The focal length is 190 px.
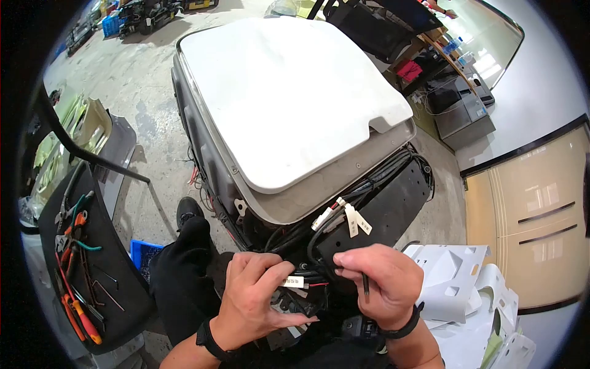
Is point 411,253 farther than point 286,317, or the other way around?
point 411,253

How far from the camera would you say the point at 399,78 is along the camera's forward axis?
5.737 ft

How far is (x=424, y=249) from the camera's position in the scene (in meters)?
0.896

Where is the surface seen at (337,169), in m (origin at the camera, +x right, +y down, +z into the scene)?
(0.038, -0.032, 0.249)

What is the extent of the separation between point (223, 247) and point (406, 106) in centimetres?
75.9

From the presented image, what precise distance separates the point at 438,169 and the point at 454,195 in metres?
0.373

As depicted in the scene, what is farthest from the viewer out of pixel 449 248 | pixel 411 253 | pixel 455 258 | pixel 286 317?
pixel 411 253

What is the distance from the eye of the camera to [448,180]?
1622mm

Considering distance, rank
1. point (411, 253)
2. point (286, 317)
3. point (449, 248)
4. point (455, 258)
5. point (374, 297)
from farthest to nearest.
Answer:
point (411, 253) > point (449, 248) > point (455, 258) > point (286, 317) > point (374, 297)

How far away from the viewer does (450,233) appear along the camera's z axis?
139.8 centimetres

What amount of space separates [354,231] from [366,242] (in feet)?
0.091

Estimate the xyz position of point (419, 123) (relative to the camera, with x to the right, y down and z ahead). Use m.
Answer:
(1.181, -0.756, 1.666)

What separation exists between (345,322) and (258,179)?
212mm

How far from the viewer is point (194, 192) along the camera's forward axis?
68.8 cm

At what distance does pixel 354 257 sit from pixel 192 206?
700 millimetres

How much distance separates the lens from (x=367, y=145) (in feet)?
0.960

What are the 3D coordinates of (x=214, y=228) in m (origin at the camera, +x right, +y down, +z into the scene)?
(-0.379, 0.139, 0.693)

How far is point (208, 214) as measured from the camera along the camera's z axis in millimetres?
693

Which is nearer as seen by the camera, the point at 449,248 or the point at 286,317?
the point at 286,317

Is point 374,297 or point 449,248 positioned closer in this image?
point 374,297

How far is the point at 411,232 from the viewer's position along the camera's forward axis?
1141mm

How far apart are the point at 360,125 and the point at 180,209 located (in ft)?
2.319

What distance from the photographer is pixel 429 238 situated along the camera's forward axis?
1.202m
